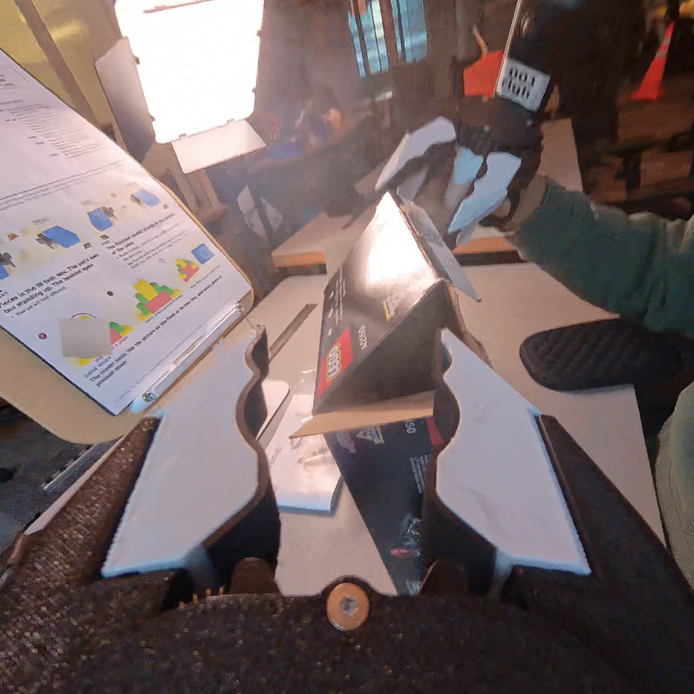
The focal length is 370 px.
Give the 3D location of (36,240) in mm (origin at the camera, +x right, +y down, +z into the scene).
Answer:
(-328, -110, 418)

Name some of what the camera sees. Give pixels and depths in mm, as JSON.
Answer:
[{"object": "white table", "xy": [540, 300], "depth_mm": 665}, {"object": "black toy-brick box", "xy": [376, 310], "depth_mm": 197}, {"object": "printed picture sheet", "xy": [57, 238], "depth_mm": 434}, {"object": "bright lamp panel", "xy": [193, 55], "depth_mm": 625}]

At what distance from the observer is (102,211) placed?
0.482 m

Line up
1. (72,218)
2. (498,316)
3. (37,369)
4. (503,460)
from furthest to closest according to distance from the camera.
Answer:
(498,316)
(72,218)
(37,369)
(503,460)

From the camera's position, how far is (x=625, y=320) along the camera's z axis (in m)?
0.539

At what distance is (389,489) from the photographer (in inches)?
8.92

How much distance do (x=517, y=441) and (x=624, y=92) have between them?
245.64 inches

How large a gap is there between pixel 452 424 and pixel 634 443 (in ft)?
1.402

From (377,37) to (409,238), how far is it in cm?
591.0

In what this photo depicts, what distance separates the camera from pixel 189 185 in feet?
7.509

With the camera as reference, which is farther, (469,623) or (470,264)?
(470,264)

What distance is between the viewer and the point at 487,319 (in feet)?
2.167

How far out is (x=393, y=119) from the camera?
4.226m

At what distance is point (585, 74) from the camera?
2937 mm

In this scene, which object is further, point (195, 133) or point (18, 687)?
point (195, 133)

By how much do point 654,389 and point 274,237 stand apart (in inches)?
61.54

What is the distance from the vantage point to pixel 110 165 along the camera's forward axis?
0.519 metres

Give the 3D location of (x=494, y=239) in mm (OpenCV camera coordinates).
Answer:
(312, -219, 787)
